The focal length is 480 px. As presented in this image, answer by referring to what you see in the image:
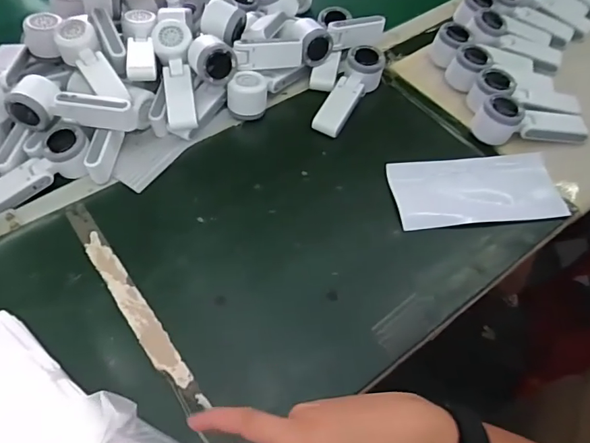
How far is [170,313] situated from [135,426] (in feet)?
0.694

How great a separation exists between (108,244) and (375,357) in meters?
0.347

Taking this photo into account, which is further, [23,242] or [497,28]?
[497,28]

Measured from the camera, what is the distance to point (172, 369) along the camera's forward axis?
505 millimetres

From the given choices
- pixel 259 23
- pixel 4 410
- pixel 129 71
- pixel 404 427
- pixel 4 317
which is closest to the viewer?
pixel 404 427

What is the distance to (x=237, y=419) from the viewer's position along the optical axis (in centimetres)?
32.8

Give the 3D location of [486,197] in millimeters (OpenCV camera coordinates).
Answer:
(259, -32, 648)

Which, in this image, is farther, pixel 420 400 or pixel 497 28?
pixel 497 28

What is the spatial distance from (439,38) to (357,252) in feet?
1.333

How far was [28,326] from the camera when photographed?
51.7 centimetres

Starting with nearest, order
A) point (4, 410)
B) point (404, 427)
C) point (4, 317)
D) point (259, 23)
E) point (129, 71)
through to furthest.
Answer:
point (404, 427)
point (4, 410)
point (4, 317)
point (129, 71)
point (259, 23)

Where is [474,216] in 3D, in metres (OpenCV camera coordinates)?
(0.226, -0.006, 0.606)

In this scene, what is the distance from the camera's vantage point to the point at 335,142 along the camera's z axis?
27.63 inches

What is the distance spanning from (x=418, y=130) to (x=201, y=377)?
485 mm

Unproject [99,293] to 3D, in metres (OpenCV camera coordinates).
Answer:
(-0.227, 0.084, 0.551)

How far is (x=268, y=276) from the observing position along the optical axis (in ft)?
1.872

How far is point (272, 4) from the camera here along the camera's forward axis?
77.4cm

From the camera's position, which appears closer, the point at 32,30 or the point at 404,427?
the point at 404,427

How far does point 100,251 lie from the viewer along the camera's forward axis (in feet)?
1.905

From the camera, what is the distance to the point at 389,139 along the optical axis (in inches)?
30.28

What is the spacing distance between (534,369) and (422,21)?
98.0cm

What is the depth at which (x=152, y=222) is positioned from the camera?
2.006 feet

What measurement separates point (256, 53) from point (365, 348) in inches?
17.21
